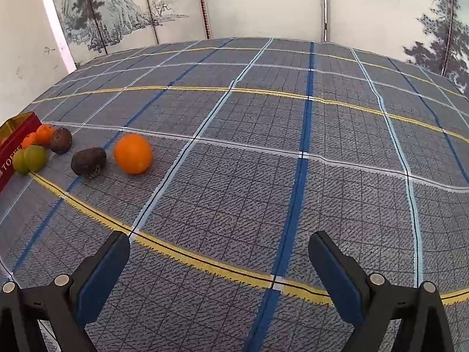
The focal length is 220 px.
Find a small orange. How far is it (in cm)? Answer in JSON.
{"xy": [132, 152], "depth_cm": 17.4}
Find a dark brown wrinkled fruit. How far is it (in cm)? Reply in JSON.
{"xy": [88, 163], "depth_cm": 18.1}
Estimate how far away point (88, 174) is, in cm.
19.0
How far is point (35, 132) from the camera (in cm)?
25.7
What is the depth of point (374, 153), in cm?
16.8
